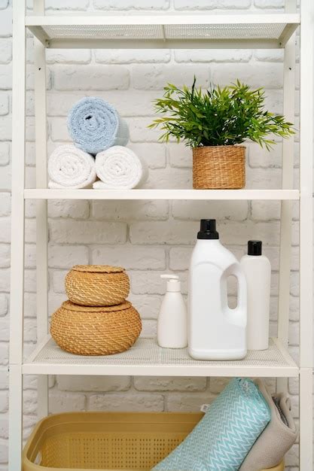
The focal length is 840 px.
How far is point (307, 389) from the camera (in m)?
1.76
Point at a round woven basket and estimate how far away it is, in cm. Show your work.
Location: (96, 328)
Edge pixels: (50, 329), (141, 328)
Size in the image = √((141 − 50)² + (329 − 328)²) = 91 px
True size ≈ 19.8 cm
Depth = focal length × true size / size in the image = 840 × 19.8 / 91 = 182.8 cm
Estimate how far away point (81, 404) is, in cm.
218.4
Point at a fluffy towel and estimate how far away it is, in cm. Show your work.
Location: (96, 126)
Edge pixels: (70, 112), (126, 141)
Size in the image = √((126 − 70)² + (141 − 112)²) = 63 px
True size ≈ 13.8 cm
Depth = focal length × true size / size in the image = 840 × 13.8 / 63 = 184.0 cm
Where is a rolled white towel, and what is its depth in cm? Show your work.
Location: (120, 169)
Edge pixels: (96, 167), (147, 171)
Size in the image = √((147 − 96)² + (171 − 167)²) = 51 px
True size ≈ 11.2 cm
Depth = focal length × true size / size in the image = 840 × 11.2 / 51 = 184.5 cm
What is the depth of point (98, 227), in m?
2.15
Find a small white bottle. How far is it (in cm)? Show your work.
Location: (257, 296)
Edge pixels: (255, 241), (259, 349)
Size in the image = √((259 − 255)² + (349 − 241)²) = 108 px
True size ≈ 24.3 cm
Depth = focal length × true size / size in the image = 840 × 24.3 / 108 = 189.0 cm
